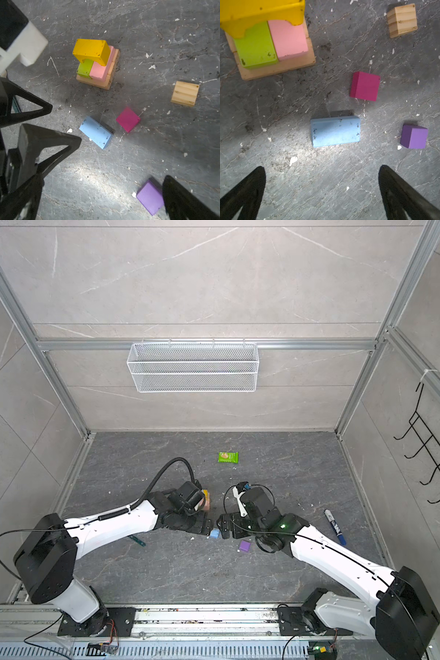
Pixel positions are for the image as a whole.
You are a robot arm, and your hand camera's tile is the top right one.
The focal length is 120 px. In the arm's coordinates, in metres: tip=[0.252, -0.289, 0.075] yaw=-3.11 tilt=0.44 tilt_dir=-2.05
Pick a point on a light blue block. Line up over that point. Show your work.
Light blue block: pixel (335, 131)
Spot straight below the gripper: (309, 142)
Offset right in the picture ≈ 0.030 m
Offset up in the picture ≈ 0.016 m
Picture right, in the arm's axes = (cos(yaw), sin(yaw)) = (cos(-3.11), sin(-3.11)) = (-1.000, -0.032)
Picture up, in the arm's axes = (-sin(yaw), cos(yaw)) = (0.032, -1.000)
Move = offset right × picture right + offset up × picture up = 0.030 × (-1.000, -0.032) + 0.016 × (0.032, -1.000) = (-0.029, -0.017) m
Target = tip + move = (0.252, -0.289) + (-0.029, -0.017) = (0.223, -0.306) m
Distance to move = √((-0.029)² + (-0.017)²) = 0.034 m
Lined up already (within 0.02 m)? 0.034 ≥ 0.02, so no
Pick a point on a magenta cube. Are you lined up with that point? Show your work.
Magenta cube: pixel (365, 86)
Spot straight below the gripper: (309, 142)
Offset right in the picture ≈ 0.066 m
Offset up in the picture ≈ 0.066 m
Picture right, in the arm's axes = (cos(yaw), sin(yaw)) = (cos(-3.11), sin(-3.11)) = (-1.000, -0.032)
Picture up, in the arm's axes = (-sin(yaw), cos(yaw)) = (0.032, -1.000)
Move = offset right × picture right + offset up × picture up = 0.066 × (-1.000, -0.032) + 0.066 × (0.032, -1.000) = (-0.064, -0.068) m
Target = tip + move = (0.252, -0.289) + (-0.064, -0.068) = (0.188, -0.357) m
Distance to move = √((-0.064)² + (-0.068)²) = 0.093 m
Lined up (within 0.02 m)? 0.093 ≥ 0.02, so no
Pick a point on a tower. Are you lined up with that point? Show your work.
Tower: pixel (269, 47)
Spot straight below the gripper: (309, 142)
Offset right in the picture ≈ -0.039 m
Offset up in the picture ≈ 0.095 m
Picture right, in the arm's axes = (cos(yaw), sin(yaw)) = (cos(-3.11), sin(-3.11)) = (-1.000, -0.032)
Picture up, in the arm's axes = (-sin(yaw), cos(yaw)) = (0.032, -1.000)
Move = offset right × picture right + offset up × picture up = -0.039 × (-1.000, -0.032) + 0.095 × (0.032, -1.000) = (0.042, -0.094) m
Target = tip + move = (0.252, -0.289) + (0.042, -0.094) = (0.294, -0.383) m
Distance to move = √(0.042² + (-0.094)²) = 0.103 m
Lined up (within 0.02 m)? 0.103 ≥ 0.02, so no
